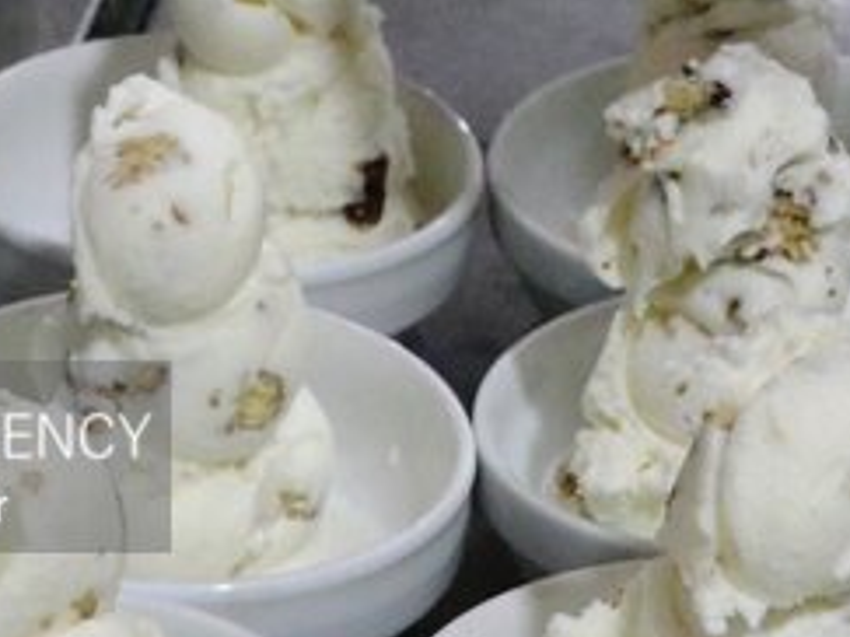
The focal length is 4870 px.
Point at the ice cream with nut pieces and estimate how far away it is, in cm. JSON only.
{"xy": [197, 327], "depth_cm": 96.1}
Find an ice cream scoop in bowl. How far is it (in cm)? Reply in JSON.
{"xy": [362, 512], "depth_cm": 100.6}
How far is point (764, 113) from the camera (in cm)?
95.5
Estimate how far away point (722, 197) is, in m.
0.954
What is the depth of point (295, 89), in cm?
107.5
